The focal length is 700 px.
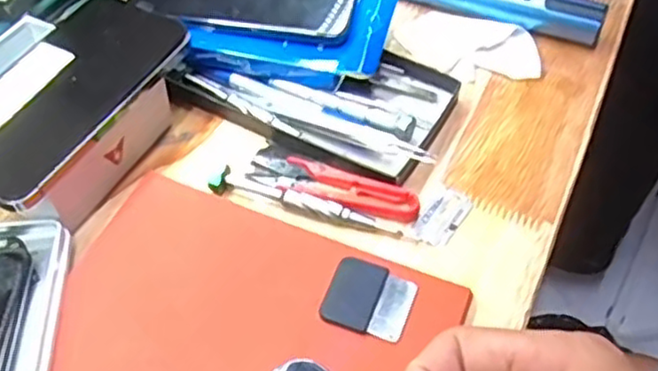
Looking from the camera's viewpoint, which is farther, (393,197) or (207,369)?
(393,197)

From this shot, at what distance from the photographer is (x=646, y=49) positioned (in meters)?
0.75

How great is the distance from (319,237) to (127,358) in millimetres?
116

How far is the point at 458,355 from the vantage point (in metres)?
0.24

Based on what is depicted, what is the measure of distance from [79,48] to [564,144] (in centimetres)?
29.6

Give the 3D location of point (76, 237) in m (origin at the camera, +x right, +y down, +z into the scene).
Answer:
(-0.139, 0.029, 0.384)

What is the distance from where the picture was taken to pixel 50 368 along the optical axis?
0.33 m

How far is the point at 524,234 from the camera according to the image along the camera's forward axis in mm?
392

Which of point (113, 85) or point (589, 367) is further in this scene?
point (113, 85)

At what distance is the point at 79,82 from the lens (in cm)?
37.6

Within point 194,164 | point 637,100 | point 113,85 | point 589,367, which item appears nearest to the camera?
point 589,367

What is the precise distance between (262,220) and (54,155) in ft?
0.37

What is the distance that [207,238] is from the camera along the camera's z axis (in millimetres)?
378

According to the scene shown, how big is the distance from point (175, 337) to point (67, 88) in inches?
5.72

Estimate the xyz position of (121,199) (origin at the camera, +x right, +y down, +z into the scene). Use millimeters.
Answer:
(-118, 8, 394)

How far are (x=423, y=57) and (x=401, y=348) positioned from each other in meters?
0.22

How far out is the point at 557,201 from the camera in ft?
1.32

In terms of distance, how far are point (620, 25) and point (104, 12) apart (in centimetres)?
35.8

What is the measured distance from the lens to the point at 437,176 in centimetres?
41.9

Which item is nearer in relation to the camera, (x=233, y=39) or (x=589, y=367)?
(x=589, y=367)

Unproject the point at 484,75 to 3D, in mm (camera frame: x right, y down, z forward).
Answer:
(105, -74, 471)

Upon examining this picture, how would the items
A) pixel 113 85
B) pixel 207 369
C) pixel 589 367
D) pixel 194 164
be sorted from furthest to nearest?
pixel 194 164 → pixel 113 85 → pixel 207 369 → pixel 589 367

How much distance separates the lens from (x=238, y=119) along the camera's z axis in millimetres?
436
